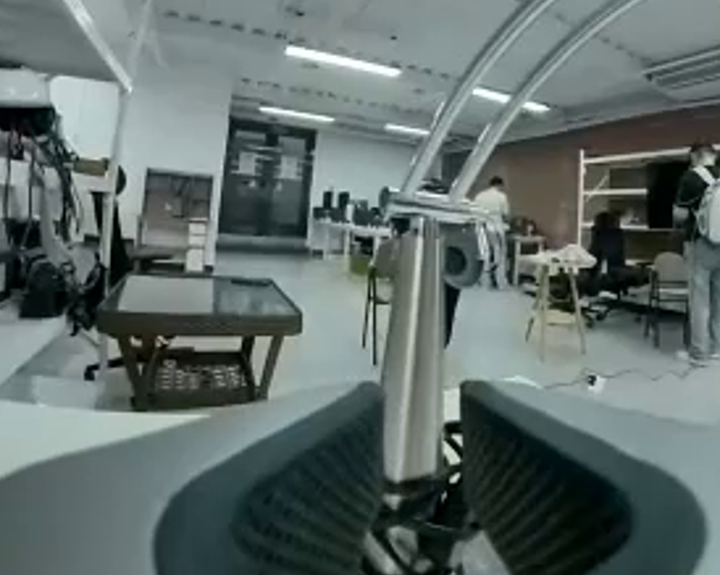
The image puts pixel column 235, row 30 at a depth of 3.62 m.
In this photo, of the upright post at column 411, row 300 and pixel column 466, row 19, the one closer to the camera is the upright post at column 411, row 300.
From the viewpoint of this photo, pixel column 203, row 127 is 4.61 m away.
The distance between the camera and pixel column 674, row 143 comes out to 3.47 m.
The z-distance from the camera to pixel column 137, row 190 is 4.56 m.
